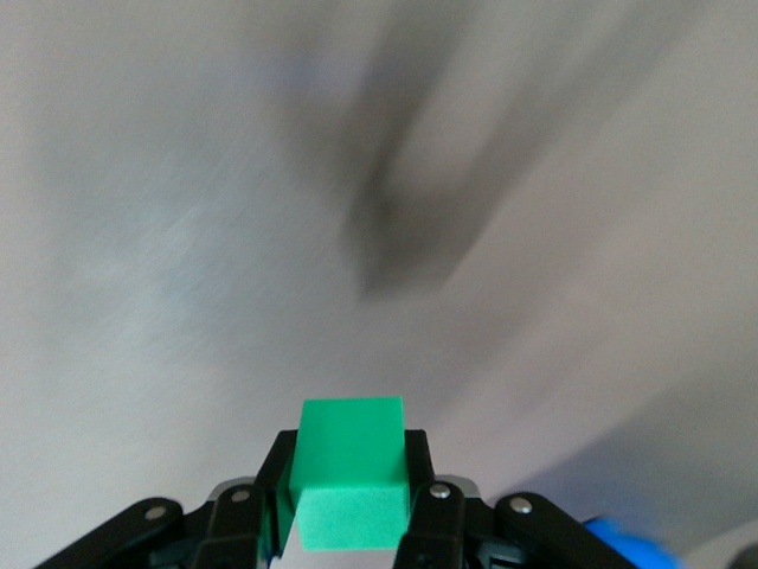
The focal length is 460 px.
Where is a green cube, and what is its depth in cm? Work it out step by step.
Position in the image: (348, 480)
Opposite edges: (291, 476), (406, 472)
Size in the image = √((406 − 291)² + (476 − 472)²) = 115 px
Real size ≈ 3.4 cm
Depth = focal length × real size / size in the image = 460 × 3.4 / 115 = 13.6 cm
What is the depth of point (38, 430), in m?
0.26
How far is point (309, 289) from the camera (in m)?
0.21
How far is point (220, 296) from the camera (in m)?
0.21
